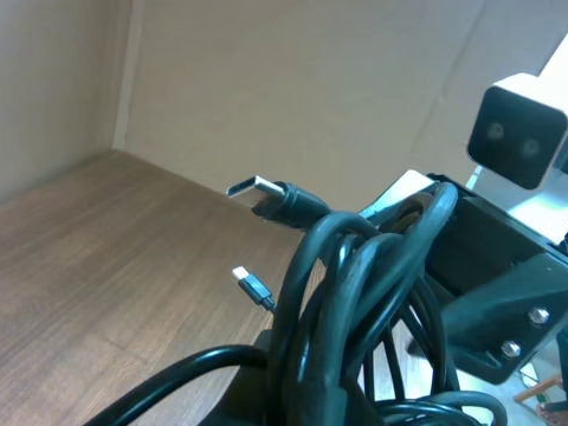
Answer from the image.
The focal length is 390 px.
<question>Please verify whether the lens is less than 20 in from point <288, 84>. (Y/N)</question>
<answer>N</answer>
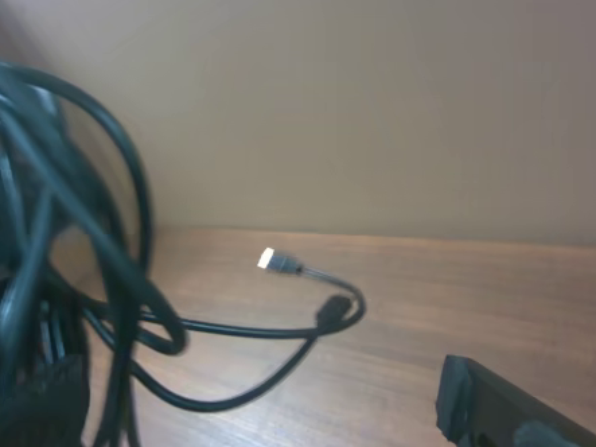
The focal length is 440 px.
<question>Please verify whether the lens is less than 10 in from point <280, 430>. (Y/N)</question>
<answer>N</answer>
